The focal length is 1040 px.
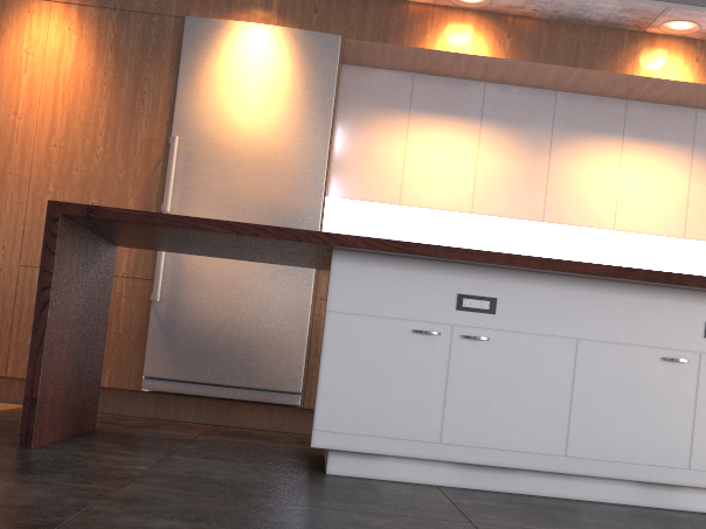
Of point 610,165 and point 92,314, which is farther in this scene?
point 610,165

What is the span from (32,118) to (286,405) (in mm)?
2306

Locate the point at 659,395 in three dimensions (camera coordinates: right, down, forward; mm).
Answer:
(1259, 536, 4188)

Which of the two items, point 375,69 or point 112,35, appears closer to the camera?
point 112,35

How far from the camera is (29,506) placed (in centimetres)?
268

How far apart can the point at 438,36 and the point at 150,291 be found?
7.73 feet

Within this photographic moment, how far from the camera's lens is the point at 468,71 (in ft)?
22.4

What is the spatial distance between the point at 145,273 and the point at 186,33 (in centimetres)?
147

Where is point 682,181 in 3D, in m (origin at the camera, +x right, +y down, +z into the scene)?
(2.23, -0.56, 7.00)

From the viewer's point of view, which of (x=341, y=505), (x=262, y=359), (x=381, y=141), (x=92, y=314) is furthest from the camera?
(x=381, y=141)

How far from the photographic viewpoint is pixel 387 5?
6.47 meters

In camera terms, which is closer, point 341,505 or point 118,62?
point 341,505

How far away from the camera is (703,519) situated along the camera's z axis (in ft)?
13.0

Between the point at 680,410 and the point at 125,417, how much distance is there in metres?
3.29

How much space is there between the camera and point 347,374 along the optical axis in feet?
13.6

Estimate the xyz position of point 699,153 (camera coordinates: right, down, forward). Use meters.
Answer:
(2.35, -0.75, 7.02)

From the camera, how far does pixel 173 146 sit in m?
6.25

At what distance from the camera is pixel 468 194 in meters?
6.94

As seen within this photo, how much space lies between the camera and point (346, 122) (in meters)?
6.95

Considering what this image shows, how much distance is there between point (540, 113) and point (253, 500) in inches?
176

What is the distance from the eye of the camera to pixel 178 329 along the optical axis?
6.19 metres

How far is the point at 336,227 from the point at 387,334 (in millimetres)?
3007

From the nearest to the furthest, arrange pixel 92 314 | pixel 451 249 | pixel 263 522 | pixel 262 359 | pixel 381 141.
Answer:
pixel 263 522 < pixel 451 249 < pixel 92 314 < pixel 262 359 < pixel 381 141
